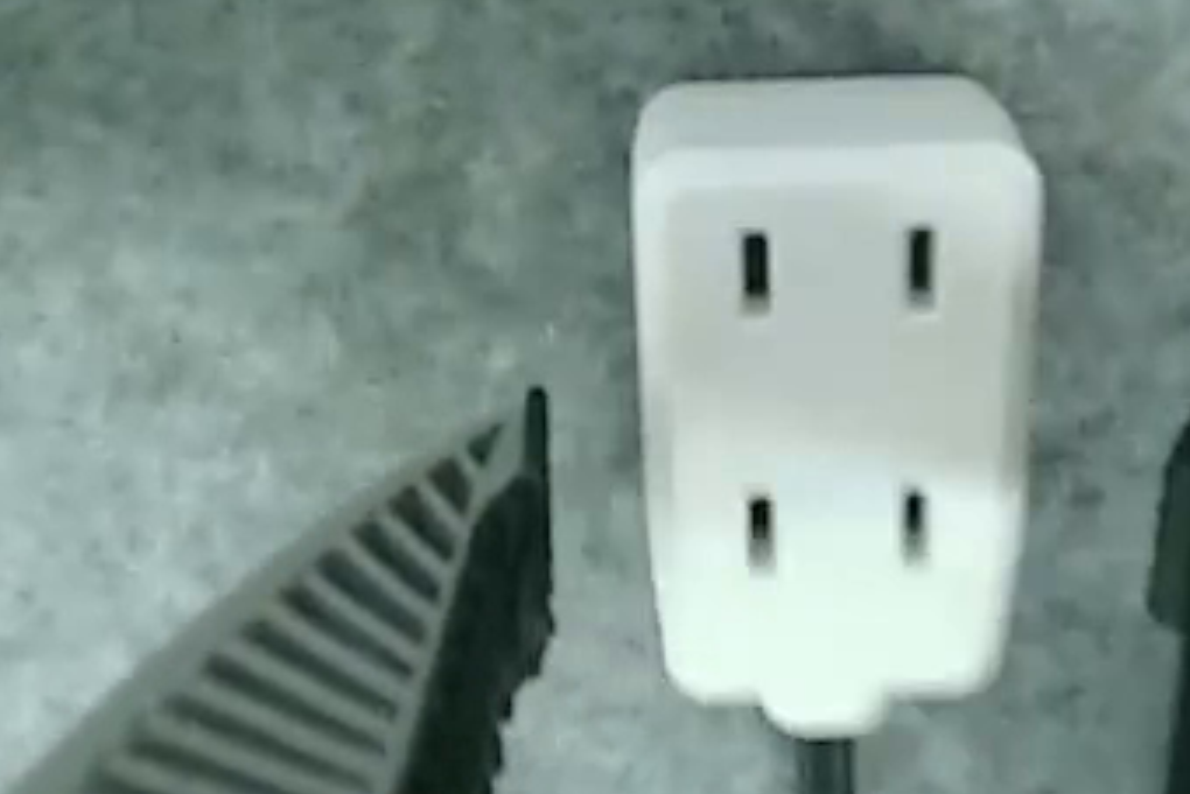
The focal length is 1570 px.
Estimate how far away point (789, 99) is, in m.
0.12
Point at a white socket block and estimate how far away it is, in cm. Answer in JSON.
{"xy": [834, 229], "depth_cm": 11.4}
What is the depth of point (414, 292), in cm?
13.8
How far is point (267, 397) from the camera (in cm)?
14.2
